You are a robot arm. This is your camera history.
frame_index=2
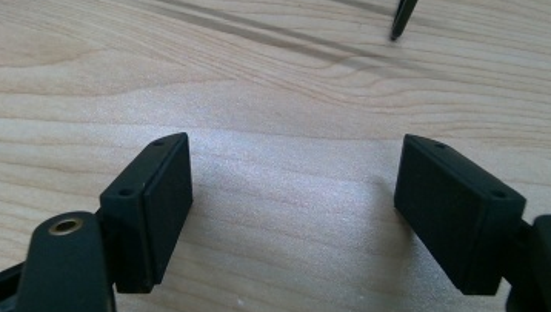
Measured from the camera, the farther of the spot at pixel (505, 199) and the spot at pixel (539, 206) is the spot at pixel (539, 206).
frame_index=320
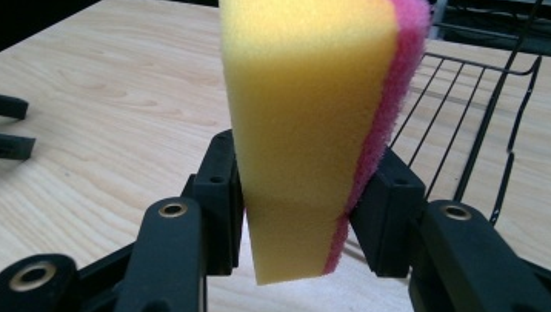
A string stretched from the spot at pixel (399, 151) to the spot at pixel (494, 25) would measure 170 cm.
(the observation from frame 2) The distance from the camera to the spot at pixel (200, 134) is 12 cm.
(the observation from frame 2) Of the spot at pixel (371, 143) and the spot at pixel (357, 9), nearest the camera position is the spot at pixel (371, 143).
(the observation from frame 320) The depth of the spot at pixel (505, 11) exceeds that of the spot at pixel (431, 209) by 147 cm.
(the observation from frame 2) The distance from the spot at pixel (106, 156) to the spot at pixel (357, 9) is 12 cm.
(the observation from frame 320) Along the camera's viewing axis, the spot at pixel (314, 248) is 9 cm out.
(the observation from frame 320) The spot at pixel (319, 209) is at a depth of 8 cm.
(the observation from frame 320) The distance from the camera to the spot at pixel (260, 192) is 7 cm.
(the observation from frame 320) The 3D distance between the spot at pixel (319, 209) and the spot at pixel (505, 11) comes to 192 cm.
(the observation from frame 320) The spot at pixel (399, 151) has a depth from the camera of 29 cm.
